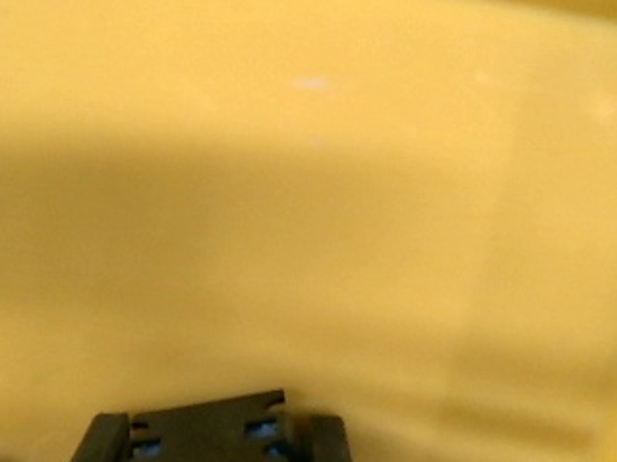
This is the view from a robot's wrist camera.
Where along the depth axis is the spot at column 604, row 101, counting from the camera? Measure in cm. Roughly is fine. 14
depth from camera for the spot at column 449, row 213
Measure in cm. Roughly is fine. 15
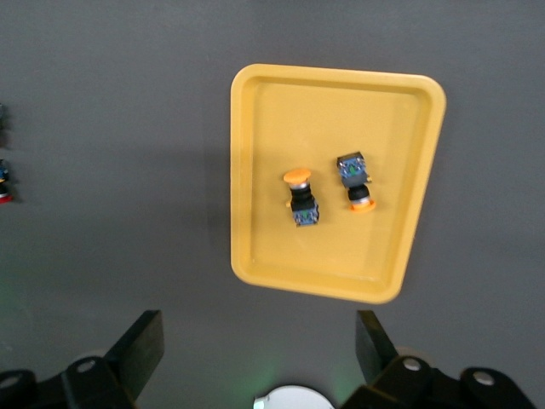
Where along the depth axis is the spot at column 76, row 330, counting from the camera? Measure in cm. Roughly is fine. 72
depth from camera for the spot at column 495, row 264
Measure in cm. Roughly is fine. 49
